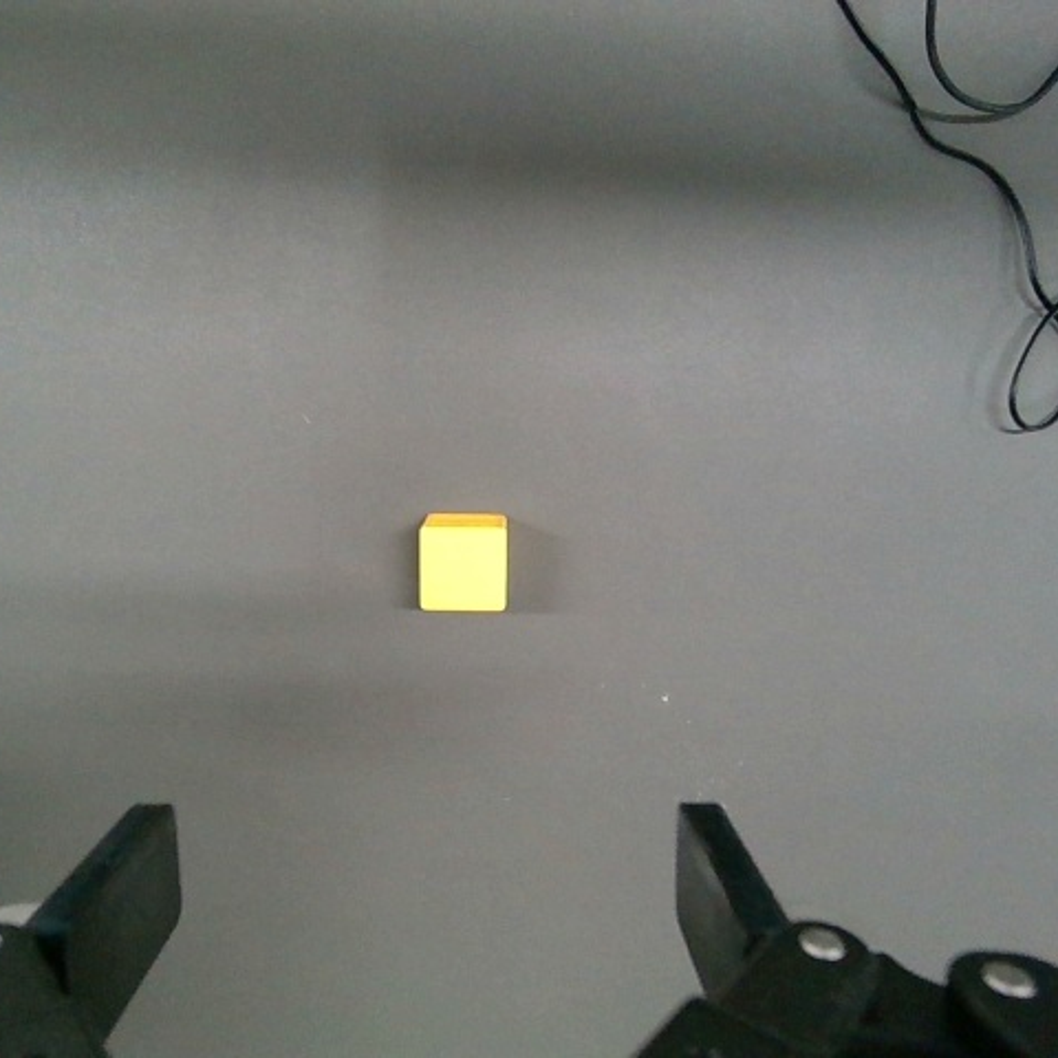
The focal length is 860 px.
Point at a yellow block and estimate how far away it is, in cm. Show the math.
Pixel: (463, 549)
Edges: (419, 563), (505, 563)
Size in the image = 505 - 419 = 86 px
Physical size ≈ 4.9 cm
Depth = focal length · physical size / size in the image = 860 · 4.9 / 86 = 49.0 cm
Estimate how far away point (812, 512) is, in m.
0.540
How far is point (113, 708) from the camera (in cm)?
57.3
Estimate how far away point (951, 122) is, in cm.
50.1
